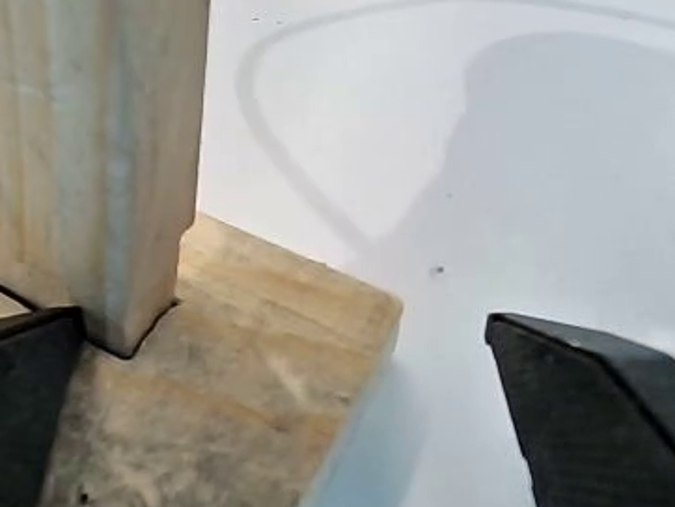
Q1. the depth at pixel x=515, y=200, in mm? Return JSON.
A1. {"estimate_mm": 163}

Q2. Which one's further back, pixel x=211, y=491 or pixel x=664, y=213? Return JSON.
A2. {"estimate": "pixel x=664, y=213"}

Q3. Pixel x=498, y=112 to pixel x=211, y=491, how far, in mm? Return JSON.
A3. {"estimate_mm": 146}

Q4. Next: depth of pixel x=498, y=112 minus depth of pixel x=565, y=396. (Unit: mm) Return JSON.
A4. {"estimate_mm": 109}

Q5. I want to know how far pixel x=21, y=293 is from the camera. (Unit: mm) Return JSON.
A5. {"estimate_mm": 96}

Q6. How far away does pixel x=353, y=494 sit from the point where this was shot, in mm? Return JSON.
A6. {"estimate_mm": 108}

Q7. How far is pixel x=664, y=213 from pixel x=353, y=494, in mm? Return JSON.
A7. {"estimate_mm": 116}

